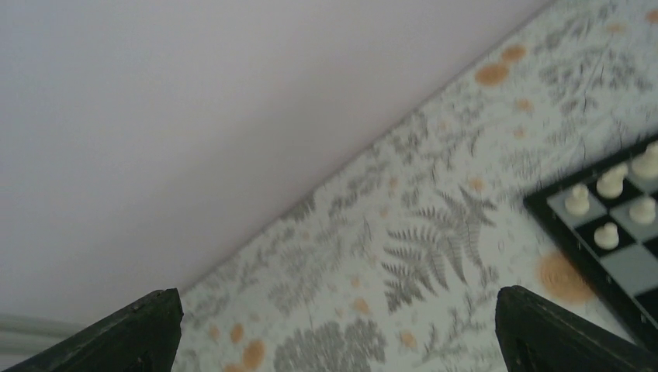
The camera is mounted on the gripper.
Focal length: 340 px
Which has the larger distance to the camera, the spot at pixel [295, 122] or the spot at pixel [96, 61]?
spot at pixel [295, 122]

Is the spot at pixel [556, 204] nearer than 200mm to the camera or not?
no

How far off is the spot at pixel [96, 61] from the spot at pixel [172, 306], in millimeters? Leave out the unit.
264

